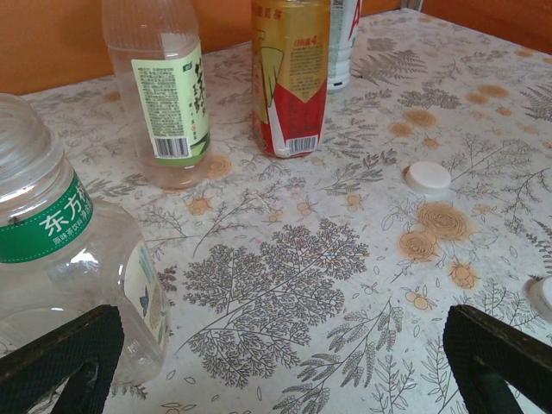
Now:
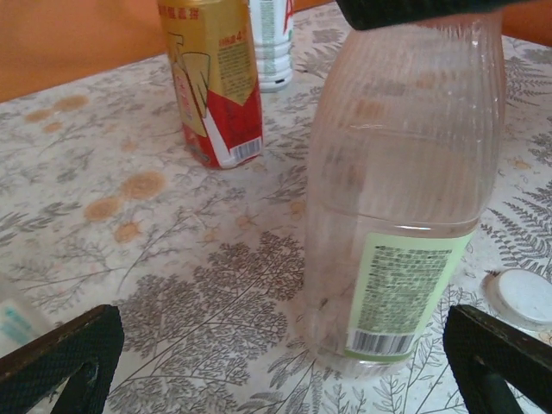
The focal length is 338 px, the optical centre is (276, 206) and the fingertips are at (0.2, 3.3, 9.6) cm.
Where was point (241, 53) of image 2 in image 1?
[313, 55]
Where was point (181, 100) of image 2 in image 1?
[254, 88]
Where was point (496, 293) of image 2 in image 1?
[539, 295]
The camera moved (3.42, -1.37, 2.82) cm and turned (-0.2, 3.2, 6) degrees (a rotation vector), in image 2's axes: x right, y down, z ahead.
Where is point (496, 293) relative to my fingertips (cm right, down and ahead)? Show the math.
Match in image 1: (539, 295)
Lens distortion: small
Without the rotation = (539, 295) rotated by (0.2, -3.2, -6) degrees = (517, 264)
Disparity in y = 264 - 293 = -29 px
Pixels from centre = 264 - 206 = 58 px
Depth = (focal length * move down - pixels from centre * move ahead) / disparity = (338 * (-1.37) - 58 * 2.82) / (-29) = (-463.06 - 163.56) / (-29) = -626.62 / (-29) = 21.6 cm
Right of the camera ≈ 14.3 cm
Down from the camera ≈ 5.7 cm
Offset = (right, down, depth) - fingertips = (14.3, 5.7, 21.6) - (0.2, 3.3, 9.6) = (14.1, 2.4, 12.0) cm
Between the fingers? no
